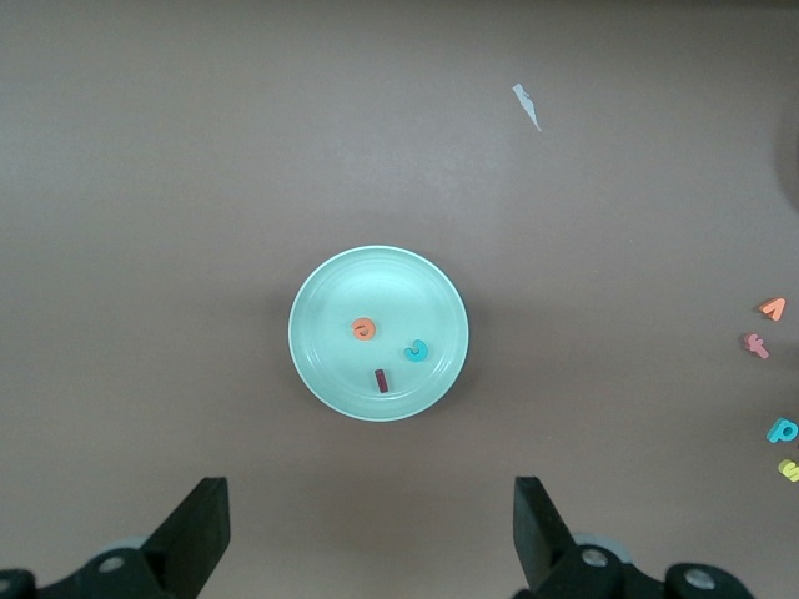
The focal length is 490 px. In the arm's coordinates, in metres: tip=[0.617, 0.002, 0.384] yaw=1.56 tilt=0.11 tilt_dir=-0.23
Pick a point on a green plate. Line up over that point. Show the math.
Green plate: pixel (387, 286)
Where the gripper would land: (402, 293)
Error right in the picture ≈ -0.016 m
Error up in the picture ≈ 0.008 m
Picture right, in the arm's axes = (cos(yaw), sin(yaw)) = (cos(1.56), sin(1.56)) = (0.011, 1.000)
Picture up, in the arm's axes = (-sin(yaw), cos(yaw)) = (-1.000, 0.011)
Move = error right · picture right + error up · picture up = -0.016 · (0.011, 1.000) + 0.008 · (-1.000, 0.011) = (-0.008, -0.016) m
Target = tip + move = (0.617, 0.002) + (-0.008, -0.016) = (0.609, -0.014) m
Distance to move = √((-0.008)² + (-0.016)²) = 0.018 m
Lined up before the move (within 0.02 m)? 0.018 < 0.02, so yes
